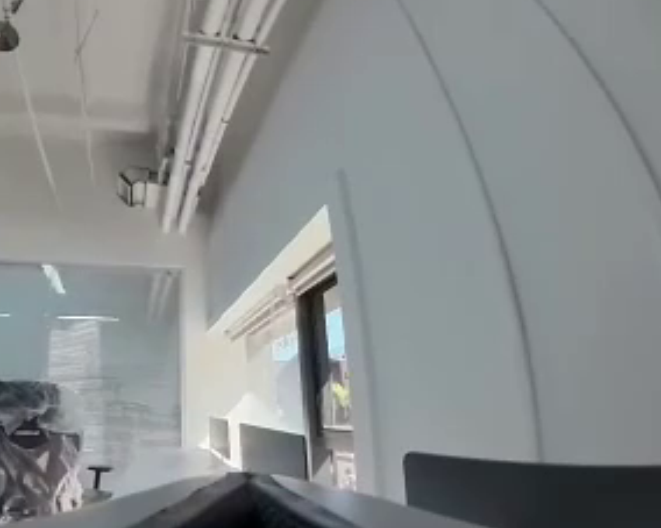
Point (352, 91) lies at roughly 123 centimetres from the camera.
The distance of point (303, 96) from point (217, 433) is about 210 centimetres.
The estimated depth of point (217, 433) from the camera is 211 centimetres.
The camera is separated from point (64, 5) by 177 centimetres.
